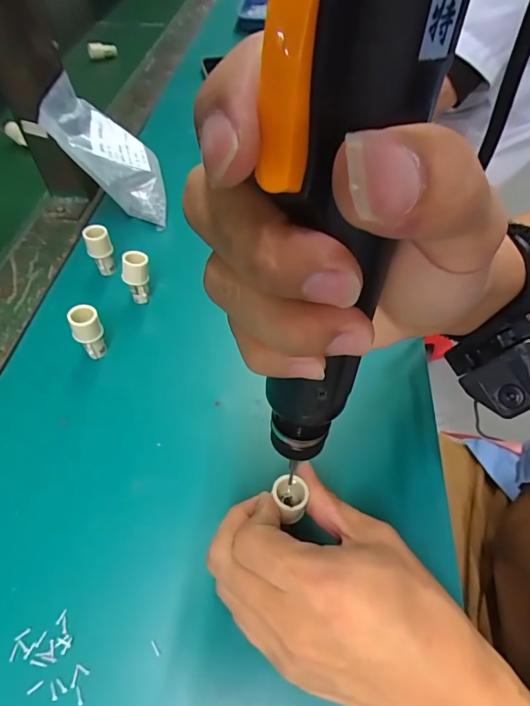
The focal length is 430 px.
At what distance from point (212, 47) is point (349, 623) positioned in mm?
776

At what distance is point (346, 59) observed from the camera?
0.078m

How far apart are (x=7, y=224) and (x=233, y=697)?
1.575 feet

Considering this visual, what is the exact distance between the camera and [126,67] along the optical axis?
73.3cm

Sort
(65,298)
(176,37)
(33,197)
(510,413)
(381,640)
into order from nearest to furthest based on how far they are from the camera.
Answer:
(381,640) → (510,413) → (65,298) → (33,197) → (176,37)

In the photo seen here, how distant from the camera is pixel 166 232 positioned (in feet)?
1.333

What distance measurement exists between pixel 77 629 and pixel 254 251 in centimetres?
21.9

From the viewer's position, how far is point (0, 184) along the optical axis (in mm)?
499

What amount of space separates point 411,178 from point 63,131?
37.1 centimetres

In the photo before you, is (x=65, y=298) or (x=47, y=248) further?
(x=47, y=248)

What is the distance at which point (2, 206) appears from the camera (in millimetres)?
483

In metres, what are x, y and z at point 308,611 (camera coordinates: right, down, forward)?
(0.017, 0.102, 0.170)

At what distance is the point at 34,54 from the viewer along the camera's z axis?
1.074 feet

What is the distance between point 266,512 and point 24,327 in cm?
24.3

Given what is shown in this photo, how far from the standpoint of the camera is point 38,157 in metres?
0.396

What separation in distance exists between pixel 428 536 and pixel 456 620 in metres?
0.066

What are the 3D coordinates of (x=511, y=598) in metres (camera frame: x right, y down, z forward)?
(0.176, 0.176, 0.307)

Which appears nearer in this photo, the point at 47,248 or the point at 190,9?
the point at 47,248

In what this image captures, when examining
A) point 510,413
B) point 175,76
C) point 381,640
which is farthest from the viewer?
point 175,76

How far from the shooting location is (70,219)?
1.345ft

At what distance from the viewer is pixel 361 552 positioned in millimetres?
187

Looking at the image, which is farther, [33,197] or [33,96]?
[33,197]

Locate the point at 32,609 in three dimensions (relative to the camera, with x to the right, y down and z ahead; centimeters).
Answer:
(-11.9, 13.2, 22.1)
